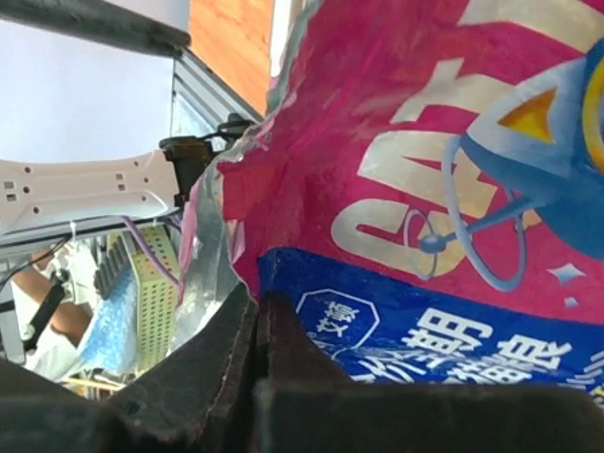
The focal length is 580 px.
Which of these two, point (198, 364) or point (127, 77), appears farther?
point (127, 77)

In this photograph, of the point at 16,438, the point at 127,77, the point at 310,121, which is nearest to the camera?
the point at 16,438

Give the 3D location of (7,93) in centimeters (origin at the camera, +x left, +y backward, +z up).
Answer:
(41.1, -78.9, 18.6)

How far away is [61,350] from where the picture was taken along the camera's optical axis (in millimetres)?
1415

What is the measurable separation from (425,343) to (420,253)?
0.03 meters

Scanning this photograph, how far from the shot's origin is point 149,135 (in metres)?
0.95

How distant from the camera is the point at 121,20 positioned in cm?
10.3

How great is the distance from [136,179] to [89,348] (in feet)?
2.09

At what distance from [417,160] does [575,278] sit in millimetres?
59

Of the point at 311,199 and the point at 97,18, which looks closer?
the point at 97,18

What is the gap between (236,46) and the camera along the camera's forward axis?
0.72m

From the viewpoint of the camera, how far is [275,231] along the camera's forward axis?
0.14 metres

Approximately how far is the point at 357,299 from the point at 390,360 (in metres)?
0.03

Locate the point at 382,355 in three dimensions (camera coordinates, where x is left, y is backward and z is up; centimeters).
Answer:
(-2.3, -16.4, -3.6)

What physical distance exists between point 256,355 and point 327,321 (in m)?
0.06

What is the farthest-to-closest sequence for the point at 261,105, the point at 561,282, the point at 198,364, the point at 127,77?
the point at 127,77 → the point at 261,105 → the point at 561,282 → the point at 198,364

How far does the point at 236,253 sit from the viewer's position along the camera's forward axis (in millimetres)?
131

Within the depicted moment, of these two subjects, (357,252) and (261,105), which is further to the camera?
(261,105)

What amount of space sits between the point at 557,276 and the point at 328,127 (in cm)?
7.8

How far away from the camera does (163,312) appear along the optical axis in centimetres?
103.7

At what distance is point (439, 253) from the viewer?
0.15m

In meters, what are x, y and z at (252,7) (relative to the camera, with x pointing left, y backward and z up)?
(0.058, -0.669, 0.255)

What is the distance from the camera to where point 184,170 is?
0.60 m
